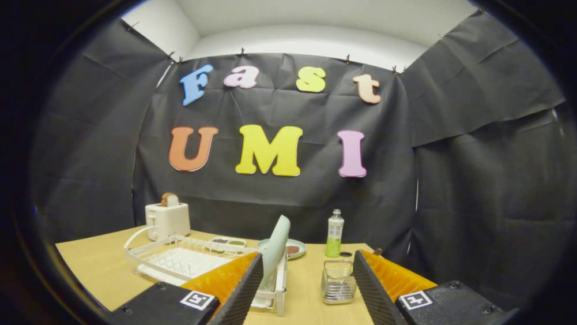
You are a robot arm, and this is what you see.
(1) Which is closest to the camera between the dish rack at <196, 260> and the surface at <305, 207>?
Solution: The closer one is the dish rack at <196, 260>.
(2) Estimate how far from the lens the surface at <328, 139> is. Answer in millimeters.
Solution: Looks like 1067 mm.
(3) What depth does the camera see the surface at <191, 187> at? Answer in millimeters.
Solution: The camera is 988 mm from the surface at <191, 187>.
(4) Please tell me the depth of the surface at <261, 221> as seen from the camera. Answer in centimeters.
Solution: 95.7 cm or so.
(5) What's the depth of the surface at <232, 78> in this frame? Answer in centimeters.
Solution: About 112.8 cm from the camera.
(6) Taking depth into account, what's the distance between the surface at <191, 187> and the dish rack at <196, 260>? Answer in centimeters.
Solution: That's roughly 62.9 cm.
